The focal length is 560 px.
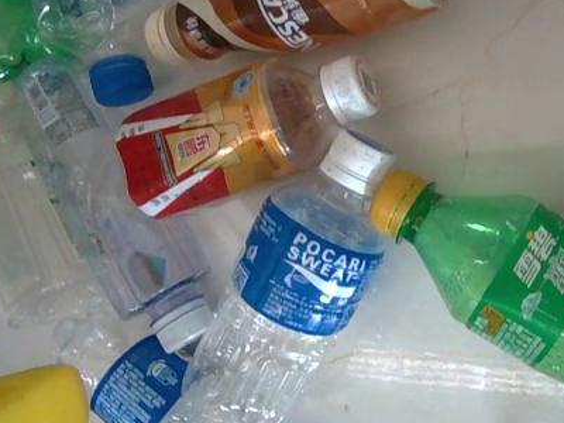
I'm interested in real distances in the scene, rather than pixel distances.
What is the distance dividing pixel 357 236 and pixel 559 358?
0.096 m

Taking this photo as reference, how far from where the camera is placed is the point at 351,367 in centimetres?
30.4

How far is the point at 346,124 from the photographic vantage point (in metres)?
0.256

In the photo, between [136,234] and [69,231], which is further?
[69,231]

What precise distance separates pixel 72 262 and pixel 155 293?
0.195ft

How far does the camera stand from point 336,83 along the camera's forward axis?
0.245 m

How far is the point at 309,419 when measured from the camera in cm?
32.0

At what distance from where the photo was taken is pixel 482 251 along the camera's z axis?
214mm

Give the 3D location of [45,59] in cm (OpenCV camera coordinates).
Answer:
(-13.6, -8.8, 33.5)

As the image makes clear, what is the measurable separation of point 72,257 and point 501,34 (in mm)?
261

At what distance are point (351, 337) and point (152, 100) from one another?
179 mm

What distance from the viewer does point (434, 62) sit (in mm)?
266

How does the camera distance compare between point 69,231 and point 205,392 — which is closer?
point 205,392

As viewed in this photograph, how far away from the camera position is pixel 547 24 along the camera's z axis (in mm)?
239

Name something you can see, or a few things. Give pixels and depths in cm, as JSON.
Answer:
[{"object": "green yellow-capped bottle", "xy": [559, 284], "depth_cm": 19.6}]

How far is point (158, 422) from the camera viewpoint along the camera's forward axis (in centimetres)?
29.8

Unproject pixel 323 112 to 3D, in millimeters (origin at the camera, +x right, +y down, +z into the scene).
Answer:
(19, -45, 252)

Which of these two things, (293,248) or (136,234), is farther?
(136,234)
